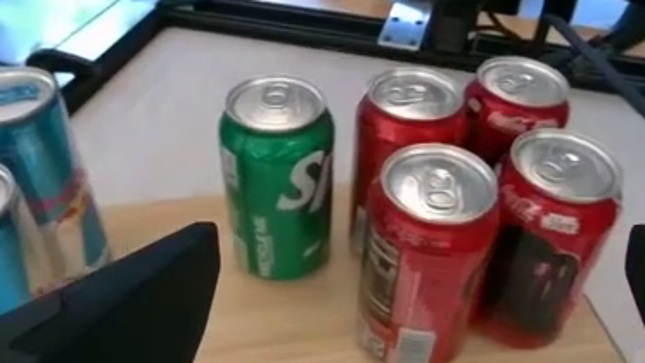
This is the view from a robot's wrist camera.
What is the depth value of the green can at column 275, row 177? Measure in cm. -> about 29.6 cm
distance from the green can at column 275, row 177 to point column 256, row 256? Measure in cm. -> about 6.9 cm
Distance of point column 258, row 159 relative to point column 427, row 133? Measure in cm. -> about 9.1 cm
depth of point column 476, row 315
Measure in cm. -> about 31.8 cm
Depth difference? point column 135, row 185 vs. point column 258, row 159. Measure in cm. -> about 20.8 cm
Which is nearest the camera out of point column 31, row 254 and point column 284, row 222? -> point column 31, row 254
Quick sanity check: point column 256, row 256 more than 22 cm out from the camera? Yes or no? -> yes
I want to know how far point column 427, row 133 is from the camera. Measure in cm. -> about 29.8 cm
